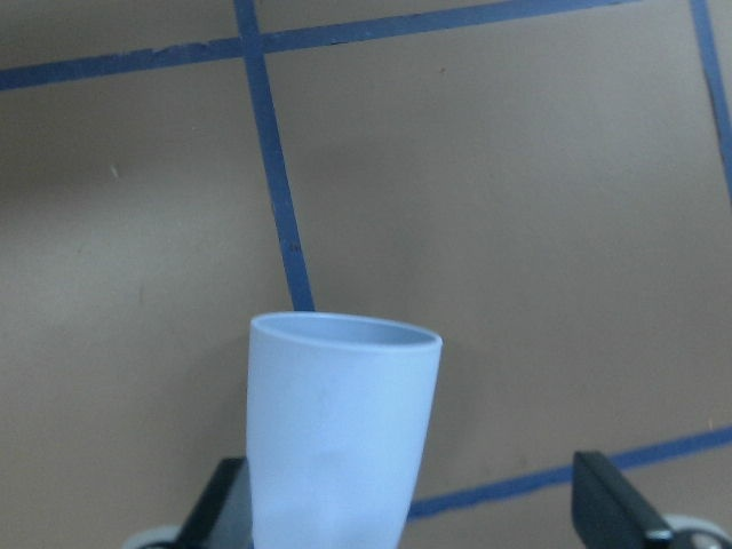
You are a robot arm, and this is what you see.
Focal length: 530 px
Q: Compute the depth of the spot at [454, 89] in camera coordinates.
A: 10.7 inches
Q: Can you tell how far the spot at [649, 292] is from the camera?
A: 11.0 inches
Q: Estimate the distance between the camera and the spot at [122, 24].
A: 10.0 inches
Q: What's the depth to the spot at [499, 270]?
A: 10.6 inches
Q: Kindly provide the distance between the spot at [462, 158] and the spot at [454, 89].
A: 1.4 inches
